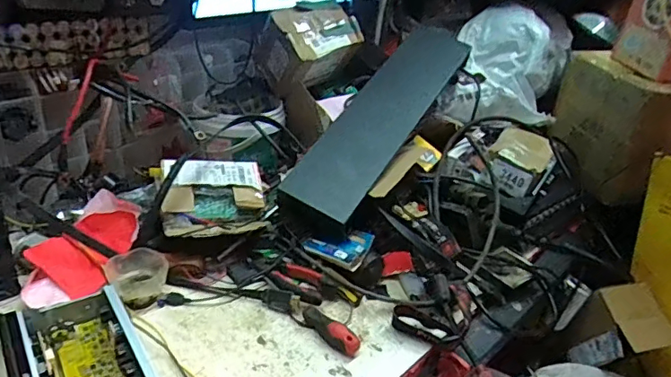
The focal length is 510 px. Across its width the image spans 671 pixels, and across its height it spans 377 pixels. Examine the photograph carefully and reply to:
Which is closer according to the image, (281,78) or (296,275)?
(296,275)

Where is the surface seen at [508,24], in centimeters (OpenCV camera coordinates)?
(30.8, -29.2, 91.5)

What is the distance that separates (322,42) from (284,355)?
474 millimetres

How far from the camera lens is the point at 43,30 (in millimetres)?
654

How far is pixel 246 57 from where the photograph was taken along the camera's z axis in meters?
0.835

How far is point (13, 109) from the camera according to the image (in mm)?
643

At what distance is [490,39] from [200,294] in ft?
2.155

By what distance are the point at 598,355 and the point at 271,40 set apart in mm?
674

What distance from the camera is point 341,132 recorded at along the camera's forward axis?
0.735 m

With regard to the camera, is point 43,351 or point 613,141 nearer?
point 43,351

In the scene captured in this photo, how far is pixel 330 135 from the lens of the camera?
72.9 centimetres

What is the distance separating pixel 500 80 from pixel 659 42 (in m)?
0.230

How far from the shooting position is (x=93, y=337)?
1.746 ft

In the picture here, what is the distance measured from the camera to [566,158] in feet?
2.618

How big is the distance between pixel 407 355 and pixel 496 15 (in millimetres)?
667

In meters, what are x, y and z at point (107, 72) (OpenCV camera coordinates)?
(-0.309, -0.157, 0.694)

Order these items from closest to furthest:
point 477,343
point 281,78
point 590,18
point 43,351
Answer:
point 43,351 → point 477,343 → point 281,78 → point 590,18

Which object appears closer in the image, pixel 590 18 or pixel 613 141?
pixel 613 141

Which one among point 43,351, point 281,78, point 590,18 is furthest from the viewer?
point 590,18

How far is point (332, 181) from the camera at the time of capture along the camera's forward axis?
0.686 meters

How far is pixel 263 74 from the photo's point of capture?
831 mm

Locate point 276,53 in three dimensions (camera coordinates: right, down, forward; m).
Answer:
(-0.091, -0.209, 0.795)

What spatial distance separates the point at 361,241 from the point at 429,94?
0.285m
